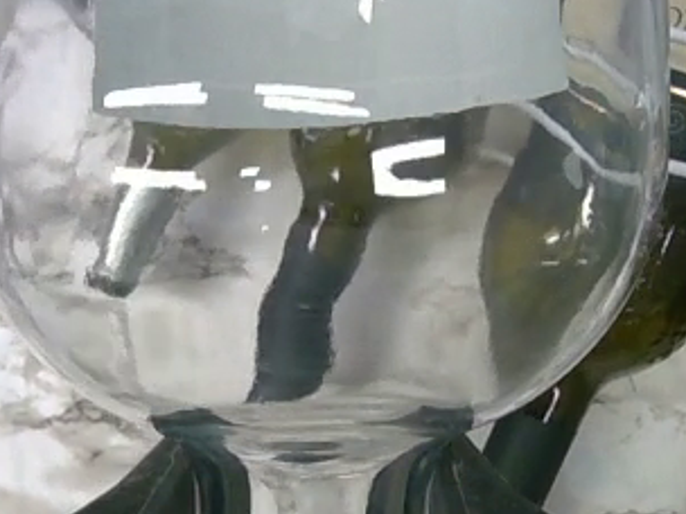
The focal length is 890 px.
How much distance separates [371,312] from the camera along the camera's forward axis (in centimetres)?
10.4

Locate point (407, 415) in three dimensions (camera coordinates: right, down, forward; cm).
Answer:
(0.8, 2.0, 11.1)

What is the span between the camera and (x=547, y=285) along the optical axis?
0.352ft

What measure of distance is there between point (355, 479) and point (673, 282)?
0.20 metres

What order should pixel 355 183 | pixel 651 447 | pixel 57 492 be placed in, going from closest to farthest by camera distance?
1. pixel 355 183
2. pixel 651 447
3. pixel 57 492

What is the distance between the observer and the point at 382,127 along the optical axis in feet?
0.32

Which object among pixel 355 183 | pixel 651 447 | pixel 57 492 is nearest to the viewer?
pixel 355 183

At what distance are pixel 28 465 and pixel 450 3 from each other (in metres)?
0.39

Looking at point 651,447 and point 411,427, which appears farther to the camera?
point 651,447

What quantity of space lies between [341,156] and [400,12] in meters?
0.02

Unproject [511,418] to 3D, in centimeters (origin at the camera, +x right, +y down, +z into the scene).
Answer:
(5.9, 5.7, 30.8)

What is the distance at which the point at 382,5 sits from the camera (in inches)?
3.84

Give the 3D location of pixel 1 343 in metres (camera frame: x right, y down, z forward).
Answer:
(-0.169, 0.043, 0.439)

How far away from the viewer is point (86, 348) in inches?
4.27

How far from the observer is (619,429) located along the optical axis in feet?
1.12

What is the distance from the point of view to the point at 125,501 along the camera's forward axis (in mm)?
102

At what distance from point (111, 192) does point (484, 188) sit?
0.04 metres

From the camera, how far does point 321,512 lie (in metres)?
0.11

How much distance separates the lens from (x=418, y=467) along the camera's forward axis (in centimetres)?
11.6

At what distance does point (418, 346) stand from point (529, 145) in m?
0.03

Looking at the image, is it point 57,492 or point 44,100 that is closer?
point 44,100
